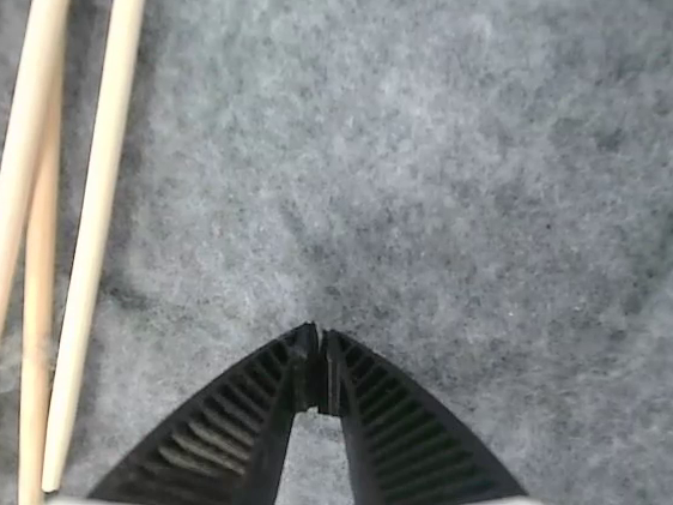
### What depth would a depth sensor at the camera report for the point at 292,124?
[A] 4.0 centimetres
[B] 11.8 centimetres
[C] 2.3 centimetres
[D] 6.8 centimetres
B

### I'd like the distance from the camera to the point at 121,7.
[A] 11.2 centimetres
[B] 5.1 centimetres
A

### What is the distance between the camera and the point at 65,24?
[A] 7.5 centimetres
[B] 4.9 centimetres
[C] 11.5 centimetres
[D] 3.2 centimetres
C

